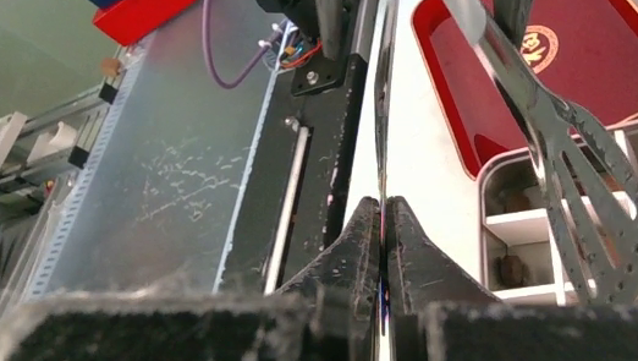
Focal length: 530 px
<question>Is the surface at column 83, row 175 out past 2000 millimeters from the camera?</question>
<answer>no</answer>
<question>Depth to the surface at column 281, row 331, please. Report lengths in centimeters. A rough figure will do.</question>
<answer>4 centimeters</answer>
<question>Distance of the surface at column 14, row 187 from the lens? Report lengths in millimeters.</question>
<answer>990 millimeters</answer>
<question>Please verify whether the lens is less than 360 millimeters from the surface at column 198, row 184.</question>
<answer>no</answer>
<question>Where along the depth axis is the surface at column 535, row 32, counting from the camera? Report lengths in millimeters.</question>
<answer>430 millimeters</answer>
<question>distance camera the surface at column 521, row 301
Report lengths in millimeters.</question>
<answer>298 millimeters</answer>
